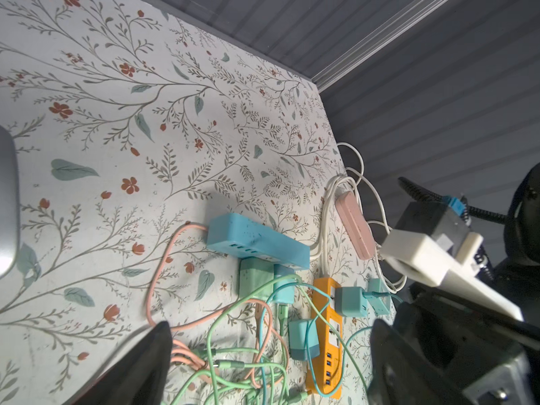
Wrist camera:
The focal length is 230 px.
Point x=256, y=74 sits 46.5 centimeters from the camera.
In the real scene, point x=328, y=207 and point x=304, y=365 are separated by 28.0 centimeters, point to point.
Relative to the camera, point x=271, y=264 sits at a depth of 29.9 centimeters.
